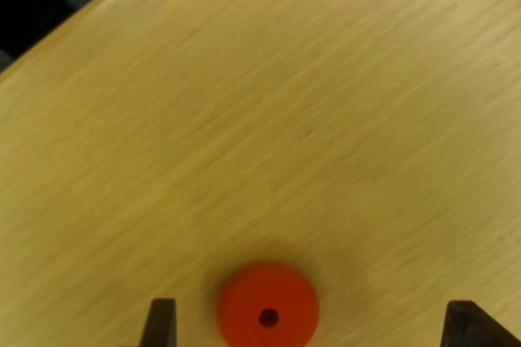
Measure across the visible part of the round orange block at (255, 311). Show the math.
True size ≈ 3.7 cm
Edge pixels: (215, 311), (319, 311)
Size in the image = 319 - 215 = 104 px
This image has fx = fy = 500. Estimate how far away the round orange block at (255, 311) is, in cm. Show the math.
Distance = focal length · true size / size in the image = 500 · 3.7 / 104 = 17.8 cm
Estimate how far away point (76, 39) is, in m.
0.165
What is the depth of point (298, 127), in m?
0.173
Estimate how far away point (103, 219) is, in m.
0.179
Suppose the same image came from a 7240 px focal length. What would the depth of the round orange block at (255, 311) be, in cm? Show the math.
Distance = focal length · true size / size in the image = 7240 · 3.7 / 104 = 257.6 cm
